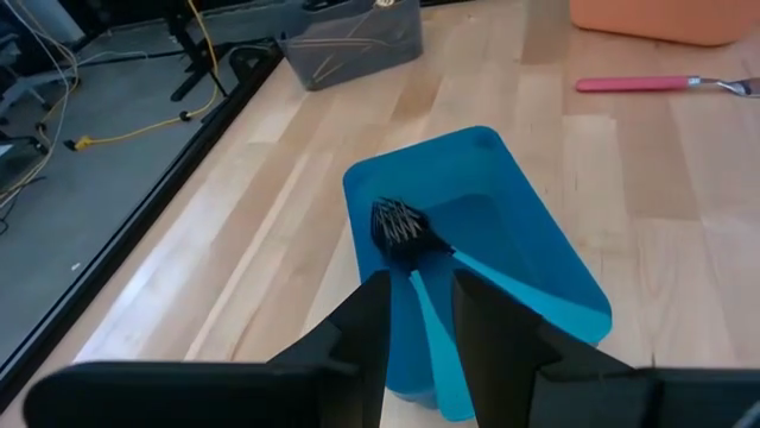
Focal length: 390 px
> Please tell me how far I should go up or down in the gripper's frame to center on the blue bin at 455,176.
2.5 cm down
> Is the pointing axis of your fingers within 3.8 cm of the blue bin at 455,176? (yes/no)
no
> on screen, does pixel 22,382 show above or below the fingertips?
below
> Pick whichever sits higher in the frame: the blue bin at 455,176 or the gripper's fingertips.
the blue bin at 455,176
